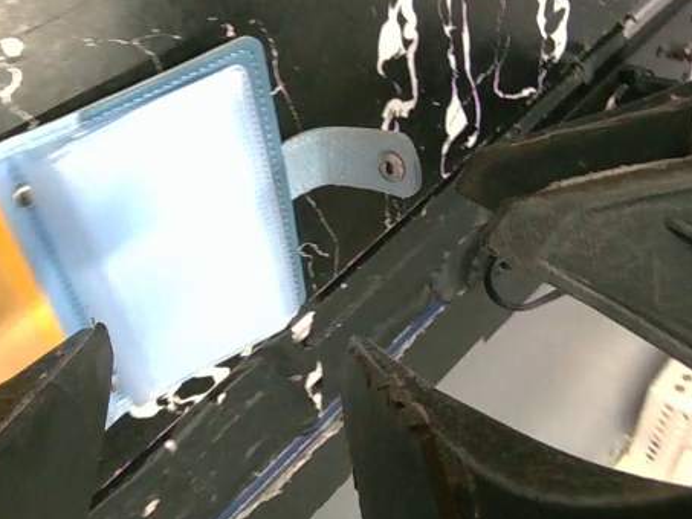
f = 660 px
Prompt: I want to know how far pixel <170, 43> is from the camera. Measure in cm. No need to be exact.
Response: approximately 18 centimetres

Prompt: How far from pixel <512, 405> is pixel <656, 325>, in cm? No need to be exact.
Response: approximately 35 centimetres

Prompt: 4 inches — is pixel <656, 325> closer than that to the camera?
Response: nope

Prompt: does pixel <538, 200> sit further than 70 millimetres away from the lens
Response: yep

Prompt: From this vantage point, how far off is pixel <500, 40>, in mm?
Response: approximately 301 millimetres

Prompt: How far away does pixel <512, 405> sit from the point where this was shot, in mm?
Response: approximately 487 millimetres

